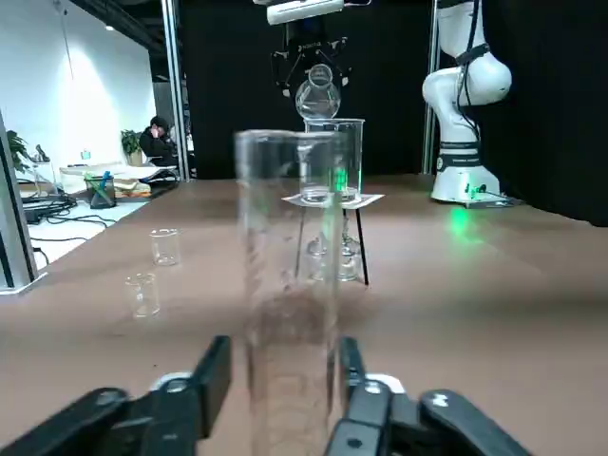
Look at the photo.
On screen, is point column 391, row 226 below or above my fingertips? above
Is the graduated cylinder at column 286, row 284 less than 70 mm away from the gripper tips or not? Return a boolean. true
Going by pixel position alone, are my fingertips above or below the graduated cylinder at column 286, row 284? below
